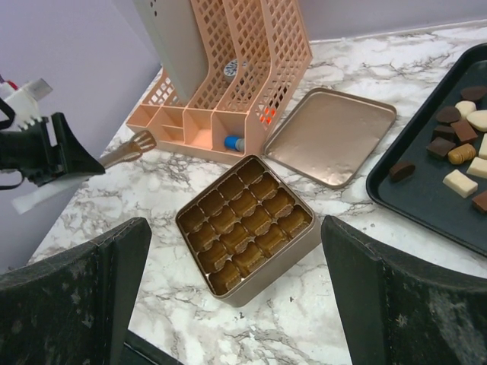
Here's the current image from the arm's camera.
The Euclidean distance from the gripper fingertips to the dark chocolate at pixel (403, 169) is 36.8 centimeters.
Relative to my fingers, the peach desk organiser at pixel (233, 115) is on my left.
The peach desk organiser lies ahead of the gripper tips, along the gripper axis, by 37.6 centimeters.
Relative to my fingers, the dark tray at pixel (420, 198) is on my right.
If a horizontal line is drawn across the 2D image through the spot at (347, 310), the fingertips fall above it.
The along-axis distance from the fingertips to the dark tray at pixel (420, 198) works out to 17.3 centimeters.
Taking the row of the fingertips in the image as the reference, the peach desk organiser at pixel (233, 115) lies above it.
